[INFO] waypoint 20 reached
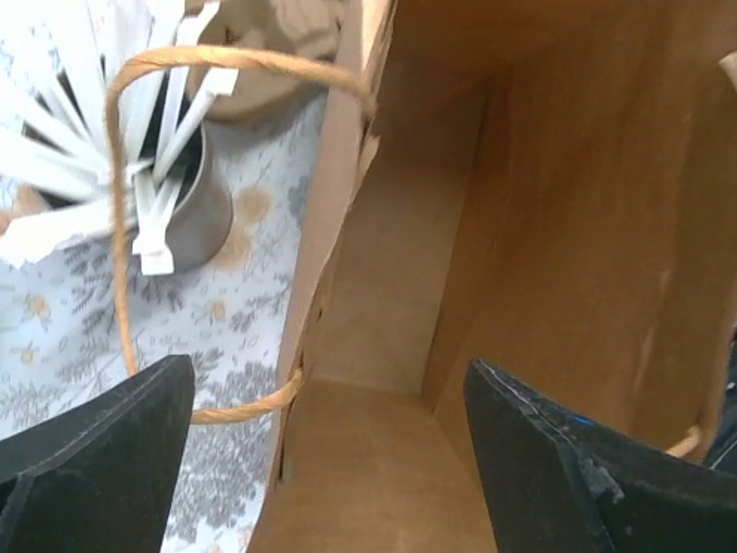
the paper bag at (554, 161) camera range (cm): 33.2
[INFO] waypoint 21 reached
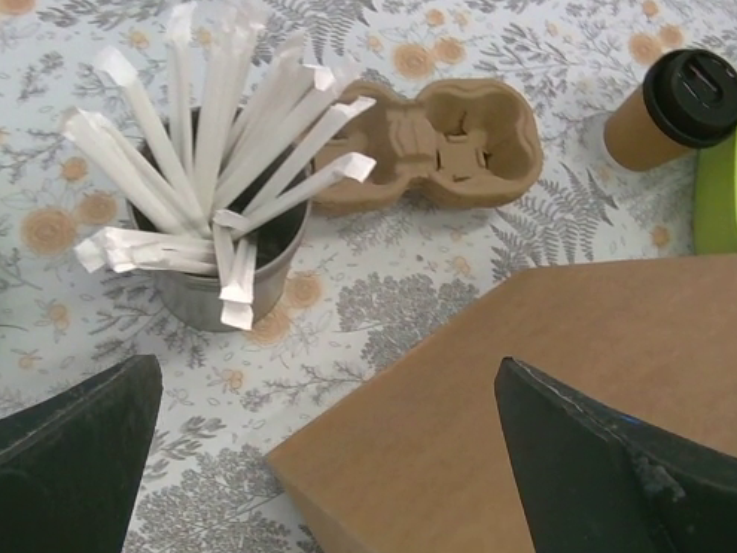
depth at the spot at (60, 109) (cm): 47.1
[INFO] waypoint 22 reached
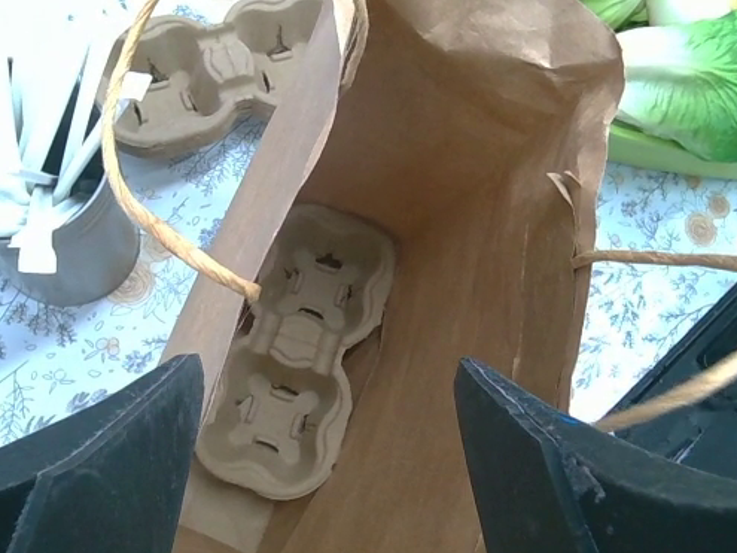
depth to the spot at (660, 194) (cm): 62.0
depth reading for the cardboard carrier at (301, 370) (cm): 44.4
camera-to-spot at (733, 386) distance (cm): 58.1
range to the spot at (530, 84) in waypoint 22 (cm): 25.6
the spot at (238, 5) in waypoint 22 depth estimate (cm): 46.5
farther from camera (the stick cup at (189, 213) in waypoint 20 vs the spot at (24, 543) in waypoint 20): stick cup at (189, 213) in waypoint 20
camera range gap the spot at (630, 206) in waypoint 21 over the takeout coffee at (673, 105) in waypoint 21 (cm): 8.8
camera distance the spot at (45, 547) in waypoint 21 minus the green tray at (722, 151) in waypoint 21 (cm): -45.8
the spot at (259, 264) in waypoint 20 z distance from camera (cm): 47.9
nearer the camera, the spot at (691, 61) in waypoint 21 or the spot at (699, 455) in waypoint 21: spot at (699, 455) in waypoint 21
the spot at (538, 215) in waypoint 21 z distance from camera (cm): 55.3
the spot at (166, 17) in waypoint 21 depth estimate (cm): 51.7
